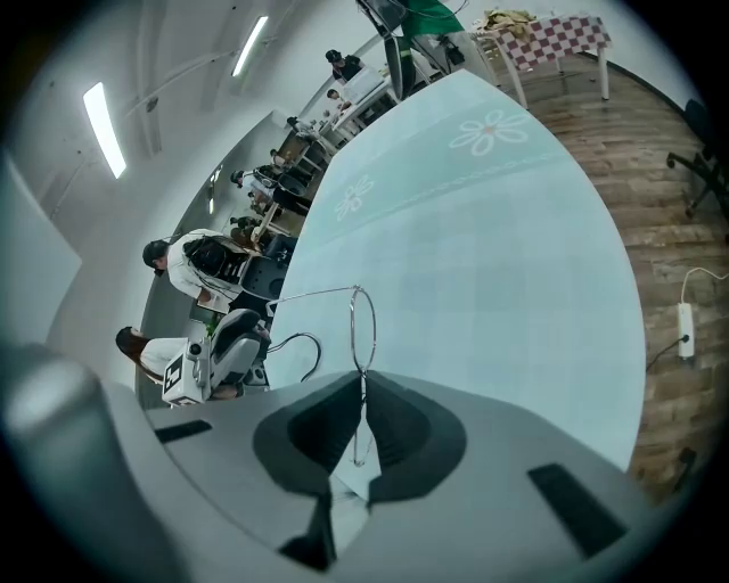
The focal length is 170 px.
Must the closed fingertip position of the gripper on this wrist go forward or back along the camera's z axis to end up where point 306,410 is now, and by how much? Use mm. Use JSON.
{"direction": "back", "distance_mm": 46}

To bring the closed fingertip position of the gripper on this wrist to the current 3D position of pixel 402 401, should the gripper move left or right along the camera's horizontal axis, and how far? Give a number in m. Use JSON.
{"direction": "right", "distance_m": 0.025}

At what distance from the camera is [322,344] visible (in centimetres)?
32.0

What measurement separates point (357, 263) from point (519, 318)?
0.887ft

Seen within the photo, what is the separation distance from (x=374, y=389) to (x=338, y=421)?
27 millimetres

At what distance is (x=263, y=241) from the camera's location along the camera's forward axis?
271.3 cm

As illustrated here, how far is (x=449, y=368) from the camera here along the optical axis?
0.158 m

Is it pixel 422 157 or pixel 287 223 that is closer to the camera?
pixel 422 157

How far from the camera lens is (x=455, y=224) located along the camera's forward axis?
0.681 feet

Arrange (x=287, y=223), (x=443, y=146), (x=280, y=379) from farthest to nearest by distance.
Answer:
(x=287, y=223) → (x=280, y=379) → (x=443, y=146)

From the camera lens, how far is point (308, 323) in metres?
0.386

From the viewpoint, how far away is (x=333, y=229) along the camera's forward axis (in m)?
0.466

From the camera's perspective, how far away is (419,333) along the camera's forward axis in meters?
0.196

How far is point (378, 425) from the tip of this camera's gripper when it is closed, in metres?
0.038

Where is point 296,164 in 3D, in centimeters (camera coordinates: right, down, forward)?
(-171.9, -316.9, 368.2)

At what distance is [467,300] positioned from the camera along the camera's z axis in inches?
6.66

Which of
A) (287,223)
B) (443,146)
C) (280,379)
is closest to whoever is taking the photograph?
(443,146)

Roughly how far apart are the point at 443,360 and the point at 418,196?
261 mm

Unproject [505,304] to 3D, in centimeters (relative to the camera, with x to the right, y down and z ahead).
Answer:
(13.8, 1.6, 14.0)

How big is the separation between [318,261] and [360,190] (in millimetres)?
228

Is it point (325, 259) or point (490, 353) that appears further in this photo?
point (325, 259)

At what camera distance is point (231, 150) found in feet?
7.480

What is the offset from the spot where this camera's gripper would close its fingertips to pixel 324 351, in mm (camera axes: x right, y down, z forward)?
(-69, 67, 205)

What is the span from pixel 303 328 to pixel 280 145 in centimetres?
511.5

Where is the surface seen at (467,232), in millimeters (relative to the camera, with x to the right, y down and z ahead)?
(130, -70, 191)

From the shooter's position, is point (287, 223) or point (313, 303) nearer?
point (313, 303)

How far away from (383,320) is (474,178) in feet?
0.826
